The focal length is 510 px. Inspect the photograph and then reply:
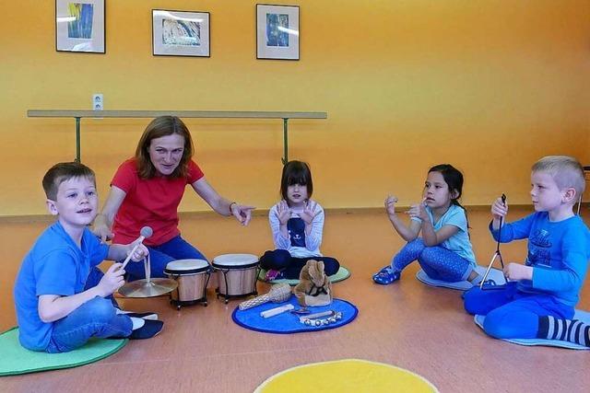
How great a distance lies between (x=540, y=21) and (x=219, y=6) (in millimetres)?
3290

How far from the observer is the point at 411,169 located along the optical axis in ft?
17.3

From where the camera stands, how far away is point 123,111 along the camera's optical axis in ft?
13.9

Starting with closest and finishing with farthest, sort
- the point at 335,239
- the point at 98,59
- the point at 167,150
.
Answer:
the point at 167,150
the point at 335,239
the point at 98,59

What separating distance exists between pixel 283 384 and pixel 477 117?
14.7 feet

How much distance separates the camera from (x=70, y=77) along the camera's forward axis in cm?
461

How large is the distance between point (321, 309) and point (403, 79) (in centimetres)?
355

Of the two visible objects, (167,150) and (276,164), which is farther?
(276,164)

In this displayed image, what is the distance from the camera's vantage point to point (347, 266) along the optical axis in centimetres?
301

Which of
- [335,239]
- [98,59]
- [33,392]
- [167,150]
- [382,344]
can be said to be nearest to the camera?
[33,392]

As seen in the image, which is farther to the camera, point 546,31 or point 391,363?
point 546,31

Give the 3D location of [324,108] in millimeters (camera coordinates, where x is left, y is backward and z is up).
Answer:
(-286, -5043, 872)

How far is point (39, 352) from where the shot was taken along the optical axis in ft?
5.52

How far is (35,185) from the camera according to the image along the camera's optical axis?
4.65m

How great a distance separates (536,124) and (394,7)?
6.42 ft

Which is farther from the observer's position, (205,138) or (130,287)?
(205,138)

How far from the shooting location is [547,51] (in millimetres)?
5355

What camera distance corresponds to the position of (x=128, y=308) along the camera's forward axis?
223 centimetres

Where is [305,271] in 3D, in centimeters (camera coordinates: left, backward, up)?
(-5, -224, -33)

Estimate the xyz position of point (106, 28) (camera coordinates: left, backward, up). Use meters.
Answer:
(1.70, -4.61, 1.51)

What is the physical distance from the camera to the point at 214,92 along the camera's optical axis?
485cm

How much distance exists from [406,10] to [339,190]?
6.24ft

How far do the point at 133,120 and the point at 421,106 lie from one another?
2.84m
